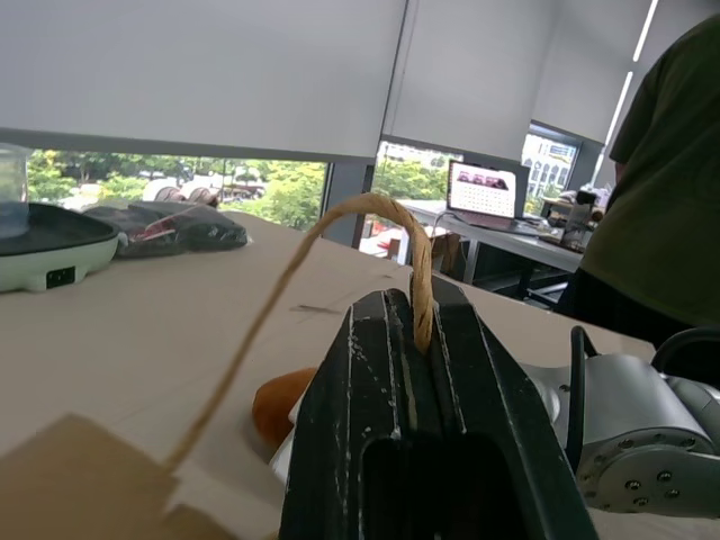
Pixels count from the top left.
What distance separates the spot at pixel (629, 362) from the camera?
21.1 centimeters
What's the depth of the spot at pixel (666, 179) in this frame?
90.9 centimeters
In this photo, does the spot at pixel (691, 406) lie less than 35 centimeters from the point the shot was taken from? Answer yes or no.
yes
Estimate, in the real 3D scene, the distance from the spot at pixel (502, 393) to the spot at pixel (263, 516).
22.3 centimeters
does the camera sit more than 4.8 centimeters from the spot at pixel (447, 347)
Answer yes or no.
yes
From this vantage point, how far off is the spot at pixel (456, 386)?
6.1 centimeters
